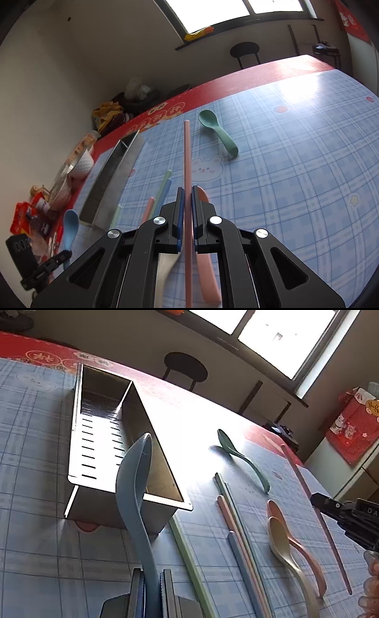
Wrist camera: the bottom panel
I want to know how far the steel tray at pixel (108, 443) is from the camera. Measure in inches. Return JSON. Answer: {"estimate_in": 11.7}
between the black stool at pixel (187, 368) and the spot at pixel (248, 363) which is further from camera
Return JSON. Answer: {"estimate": "spot at pixel (248, 363)"}
The spot at pixel (54, 376) vs the spot at pixel (29, 522), which is nearer the lens? Return JSON. Answer: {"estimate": "spot at pixel (29, 522)"}
Of the spot at pixel (245, 528) and the spot at pixel (101, 582), which sits deeper in the scene? Return JSON. Answer: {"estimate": "spot at pixel (245, 528)"}
Under 50 inches from the camera, the spot at pixel (352, 543)? Return JSON. Answer: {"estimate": true}
